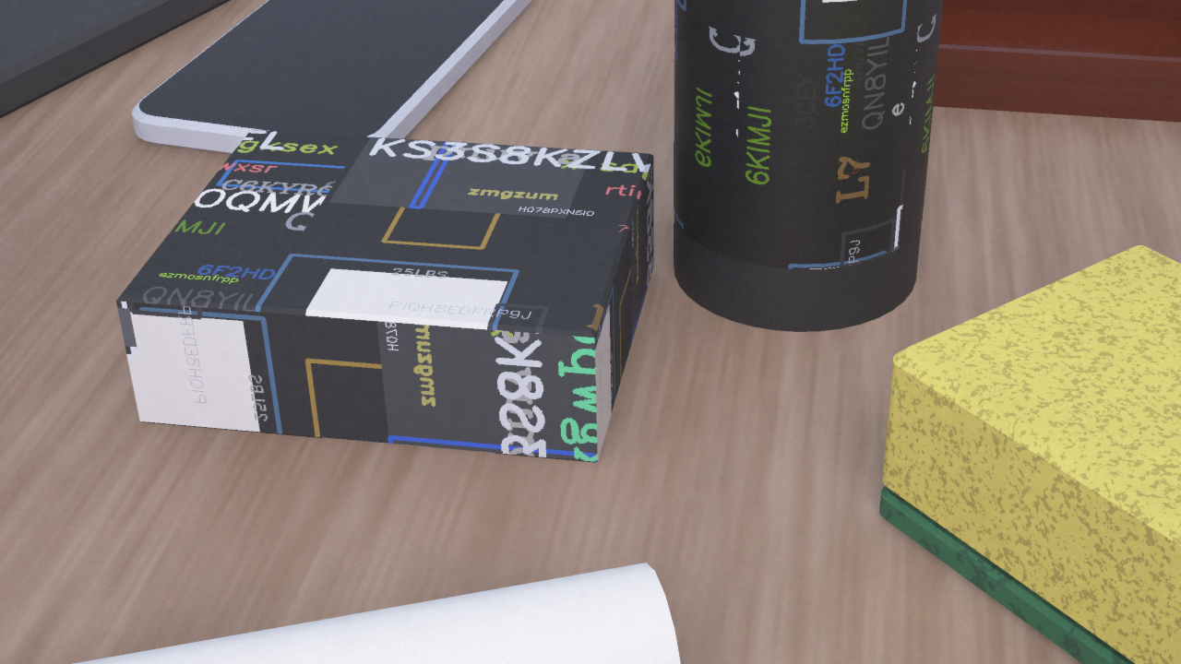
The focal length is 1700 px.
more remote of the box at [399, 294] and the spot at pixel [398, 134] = spot at pixel [398, 134]
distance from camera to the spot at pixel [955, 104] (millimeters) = 440
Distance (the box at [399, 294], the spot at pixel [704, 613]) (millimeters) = 82
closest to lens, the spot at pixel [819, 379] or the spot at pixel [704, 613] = spot at pixel [704, 613]
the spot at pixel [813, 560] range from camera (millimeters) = 290
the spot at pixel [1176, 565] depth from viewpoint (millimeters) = 242
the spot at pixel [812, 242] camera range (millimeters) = 340
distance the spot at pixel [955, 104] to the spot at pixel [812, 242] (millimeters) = 120
